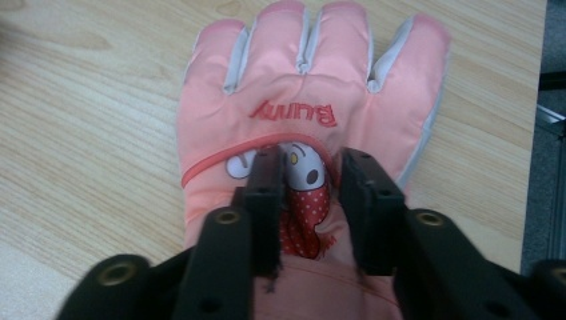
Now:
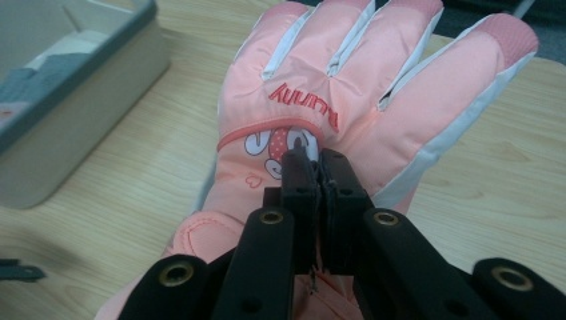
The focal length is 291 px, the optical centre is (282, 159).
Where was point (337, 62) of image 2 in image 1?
moved
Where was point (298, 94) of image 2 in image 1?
moved
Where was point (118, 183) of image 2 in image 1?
out of view
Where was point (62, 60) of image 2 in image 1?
out of view
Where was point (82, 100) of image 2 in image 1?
out of view
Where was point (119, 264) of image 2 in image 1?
out of view
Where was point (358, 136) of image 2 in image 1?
moved
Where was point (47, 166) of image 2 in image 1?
out of view
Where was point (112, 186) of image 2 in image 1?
out of view
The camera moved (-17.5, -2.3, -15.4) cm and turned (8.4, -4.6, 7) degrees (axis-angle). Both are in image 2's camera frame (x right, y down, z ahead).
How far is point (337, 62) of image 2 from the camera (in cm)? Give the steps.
Same point in image 1: it moved, so can't triangulate
Estimated depth: about 13.6 cm
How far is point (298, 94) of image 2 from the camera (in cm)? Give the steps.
Same point in image 1: it moved, so can't triangulate
Estimated depth: about 12.3 cm
